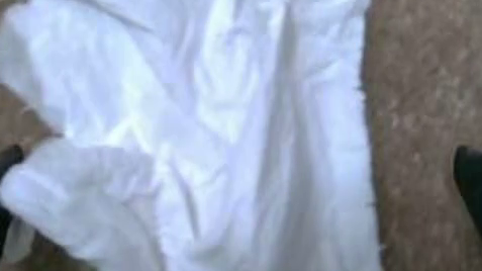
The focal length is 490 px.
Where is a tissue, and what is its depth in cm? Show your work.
Position in the image: (214, 136)
Opposite edges: (41, 148), (368, 132)
Size in the image = sqrt((368 - 41)^2 + (148 - 132)^2) = 327 px
Physical size ≈ 7.3 cm
Distance from the camera = focal length * physical size / size in the image = 490 * 7.3 / 327 = 10.9 cm
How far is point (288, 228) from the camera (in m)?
0.102
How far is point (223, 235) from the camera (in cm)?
10.2
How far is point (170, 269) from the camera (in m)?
0.102
